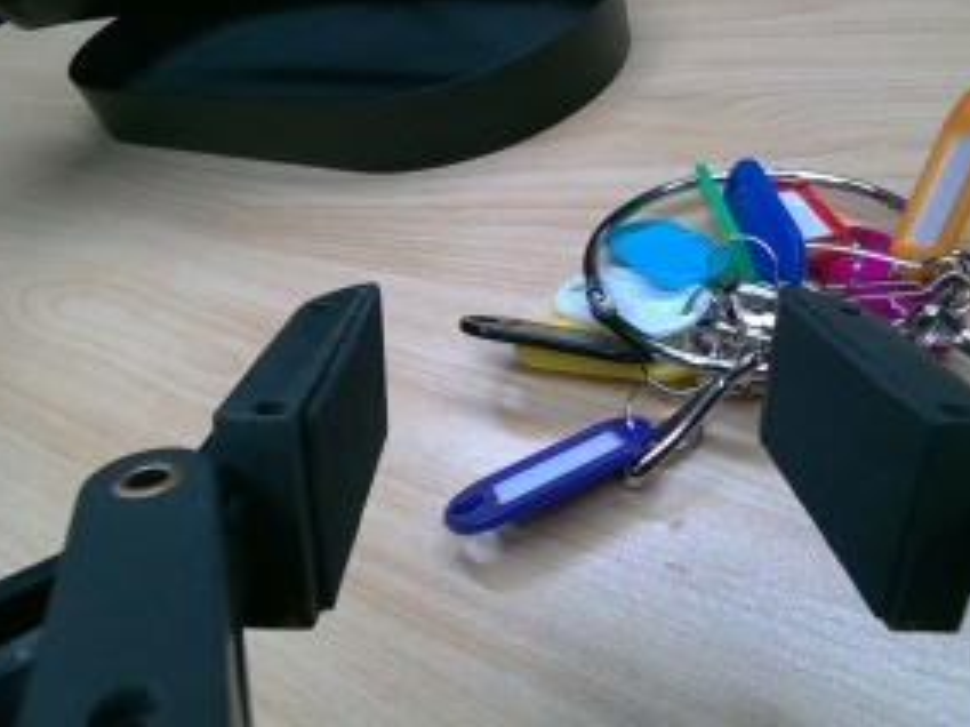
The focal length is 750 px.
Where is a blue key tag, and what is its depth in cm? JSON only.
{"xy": [591, 457], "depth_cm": 15.5}
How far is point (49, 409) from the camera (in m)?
0.224
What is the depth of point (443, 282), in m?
0.224
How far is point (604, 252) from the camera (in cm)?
20.9
